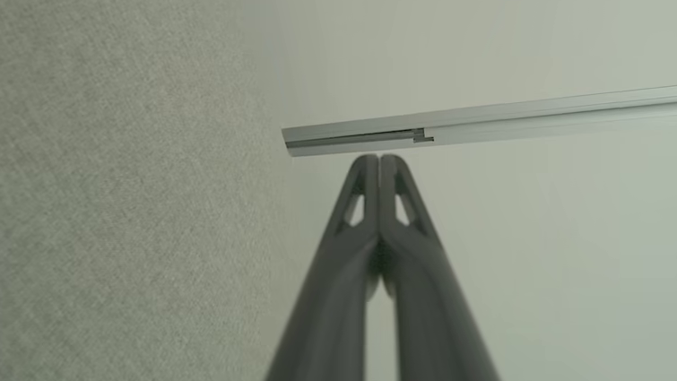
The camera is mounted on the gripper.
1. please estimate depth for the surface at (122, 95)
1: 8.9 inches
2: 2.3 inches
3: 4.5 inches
1: 8.9 inches
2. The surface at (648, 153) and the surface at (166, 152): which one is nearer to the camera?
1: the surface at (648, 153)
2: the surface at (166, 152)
2: the surface at (166, 152)
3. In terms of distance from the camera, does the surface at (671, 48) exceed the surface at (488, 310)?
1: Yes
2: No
2: No
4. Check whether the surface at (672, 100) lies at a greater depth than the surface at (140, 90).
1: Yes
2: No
1: Yes
